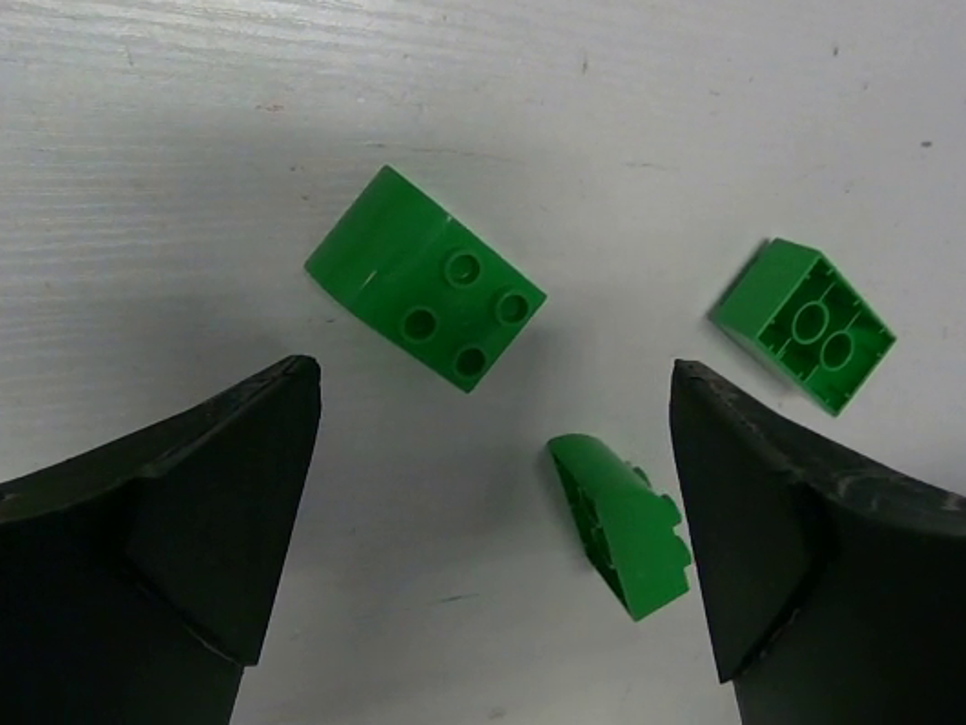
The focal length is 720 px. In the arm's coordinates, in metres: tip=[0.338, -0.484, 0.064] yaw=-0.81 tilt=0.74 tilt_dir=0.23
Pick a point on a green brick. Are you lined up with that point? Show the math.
Green brick: at (427, 279)
Where the gripper would land if it went straight down: (455, 343)
Error right in the image ≈ -0.006 m
Error up in the image ≈ 0.017 m
Image right, in the arm's axes = (cos(yaw), sin(yaw)) = (cos(-0.81), sin(-0.81)) = (0.689, -0.724)
Image up, in the arm's axes = (-sin(yaw), cos(yaw)) = (0.724, 0.689)
Move = error right × image right + error up × image up = -0.006 × (0.689, -0.724) + 0.017 × (0.724, 0.689) = (0.008, 0.016) m
Target = tip + move = (0.338, -0.484) + (0.008, 0.016) = (0.346, -0.468) m
Length of the move = √(0.008² + 0.016²) = 0.018 m
Lined up (within 0.02 m)? 0.018 < 0.02, so yes
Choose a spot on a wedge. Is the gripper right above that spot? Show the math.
Wedge: at (618, 521)
Where the gripper would land if it went straight down: (455, 343)
Error right in the image ≈ 0.040 m
Error up in the image ≈ -0.052 m
Image right, in the arm's axes = (cos(yaw), sin(yaw)) = (cos(-0.81), sin(-0.81)) = (0.689, -0.724)
Image up, in the arm's axes = (-sin(yaw), cos(yaw)) = (0.724, 0.689)
Move = error right × image right + error up × image up = 0.040 × (0.689, -0.724) + (-0.052) × (0.724, 0.689) = (-0.010, -0.065) m
Target = tip + move = (0.338, -0.484) + (-0.010, -0.065) = (0.328, -0.549) m
Length of the move = √((-0.010)² + (-0.065)²) = 0.066 m
Lined up (within 0.02 m)? 0.066 ≥ 0.02, so no
